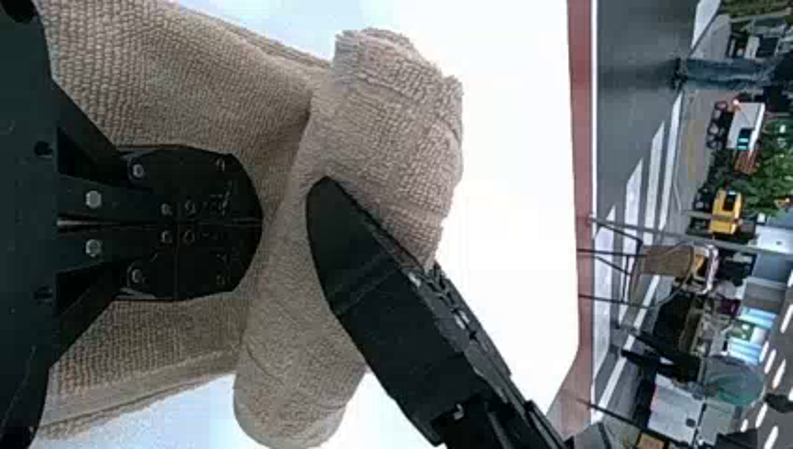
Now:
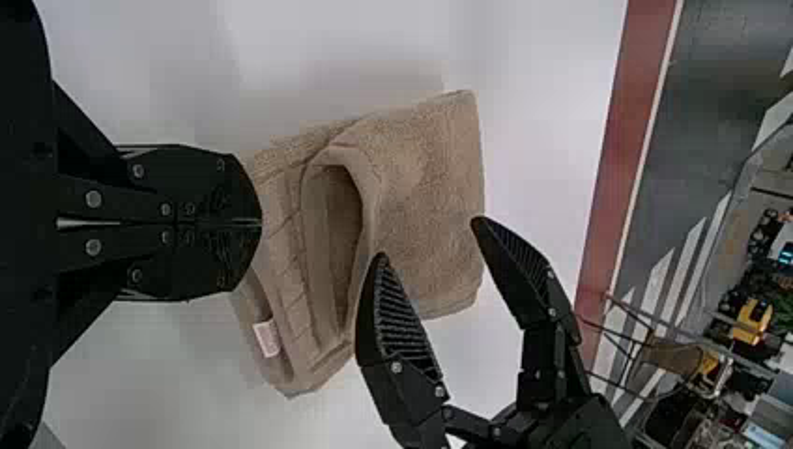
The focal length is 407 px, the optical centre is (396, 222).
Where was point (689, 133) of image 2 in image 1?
[632, 41]
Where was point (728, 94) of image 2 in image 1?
out of view
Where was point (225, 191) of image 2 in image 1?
on the gripper
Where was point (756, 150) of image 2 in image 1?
[696, 46]
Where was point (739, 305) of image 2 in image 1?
[711, 200]
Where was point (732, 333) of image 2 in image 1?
[711, 228]
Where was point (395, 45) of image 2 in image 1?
out of view
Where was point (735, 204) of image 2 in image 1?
[688, 104]
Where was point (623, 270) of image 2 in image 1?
[601, 190]
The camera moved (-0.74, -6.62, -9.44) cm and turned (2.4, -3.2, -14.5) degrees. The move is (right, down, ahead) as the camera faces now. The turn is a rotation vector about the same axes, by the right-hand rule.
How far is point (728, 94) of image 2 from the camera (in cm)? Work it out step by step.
Same point in image 1: out of view, so can't triangulate
Depth ≈ 370.2 cm
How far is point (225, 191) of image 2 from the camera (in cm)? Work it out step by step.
Same point in image 1: it moves with the camera, so can't triangulate
Depth ≈ 16.3 cm
